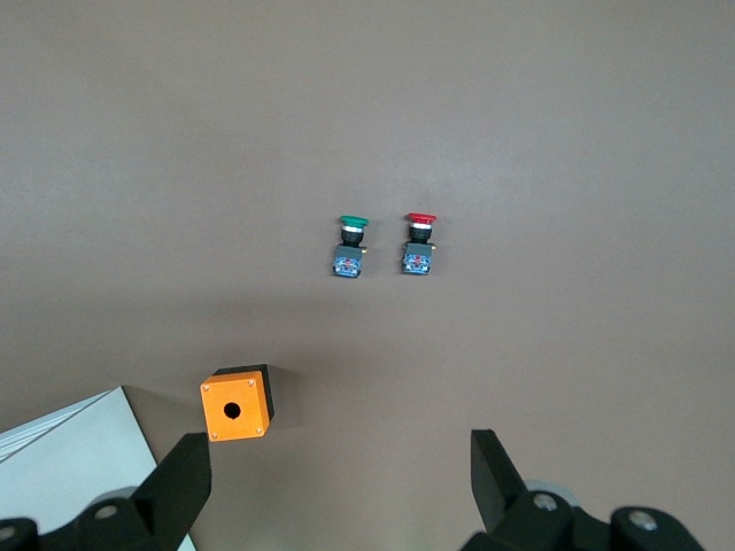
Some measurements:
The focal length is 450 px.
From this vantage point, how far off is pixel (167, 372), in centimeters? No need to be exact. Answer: 62 cm
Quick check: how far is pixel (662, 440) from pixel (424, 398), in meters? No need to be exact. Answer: 0.35 m
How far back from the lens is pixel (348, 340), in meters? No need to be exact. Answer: 0.62 m
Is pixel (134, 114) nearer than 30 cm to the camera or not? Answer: nope
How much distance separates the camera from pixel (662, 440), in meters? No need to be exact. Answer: 0.63 m
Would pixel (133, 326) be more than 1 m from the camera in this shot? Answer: nope
